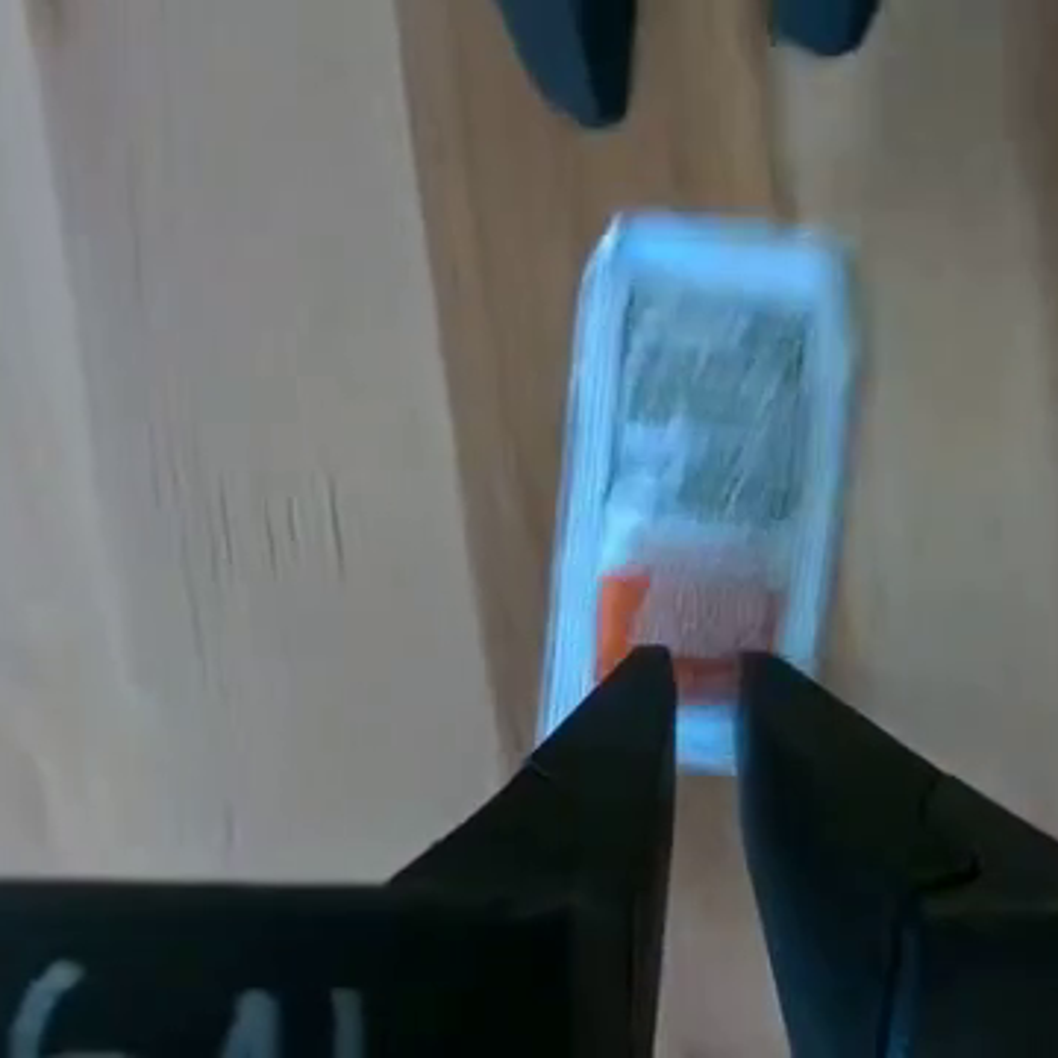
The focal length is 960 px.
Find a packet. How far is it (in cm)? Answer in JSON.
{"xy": [715, 348], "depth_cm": 9.5}
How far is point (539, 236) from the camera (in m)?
0.10
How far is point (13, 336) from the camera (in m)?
0.11
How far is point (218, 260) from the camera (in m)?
0.10
